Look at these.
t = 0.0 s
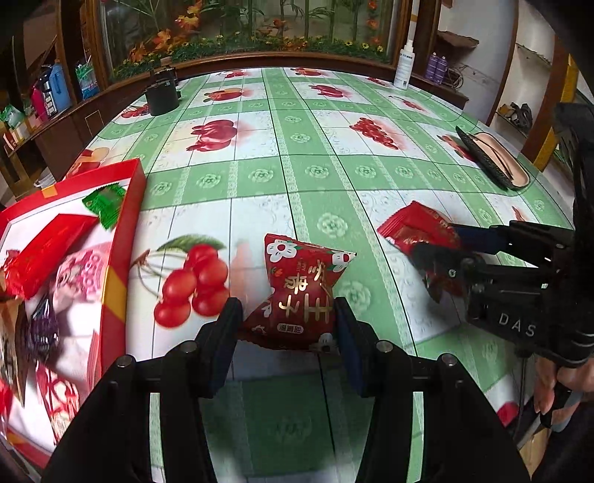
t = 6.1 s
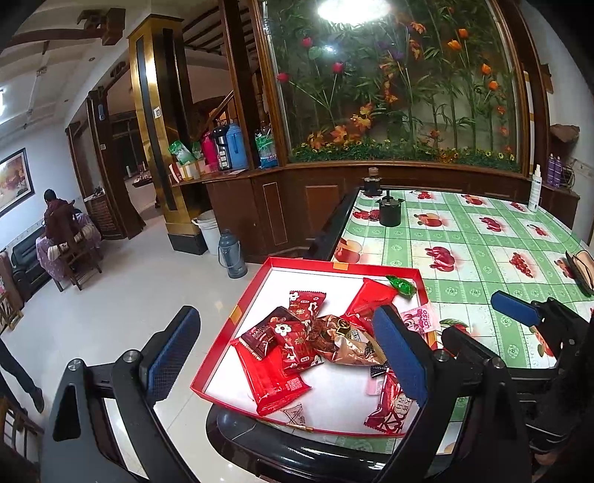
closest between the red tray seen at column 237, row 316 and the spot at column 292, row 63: red tray seen at column 237, row 316
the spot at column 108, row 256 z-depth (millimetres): 2545
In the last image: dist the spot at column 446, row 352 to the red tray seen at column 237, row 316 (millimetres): 271
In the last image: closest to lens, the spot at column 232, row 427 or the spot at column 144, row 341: spot at column 232, row 427
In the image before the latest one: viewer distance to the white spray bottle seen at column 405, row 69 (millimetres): 457
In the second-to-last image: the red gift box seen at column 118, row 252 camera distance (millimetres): 120
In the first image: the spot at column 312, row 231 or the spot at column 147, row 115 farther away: spot at column 147, row 115
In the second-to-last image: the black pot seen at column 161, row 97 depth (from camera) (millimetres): 291
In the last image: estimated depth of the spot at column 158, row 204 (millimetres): 4015
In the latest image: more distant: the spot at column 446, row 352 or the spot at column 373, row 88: spot at column 373, row 88
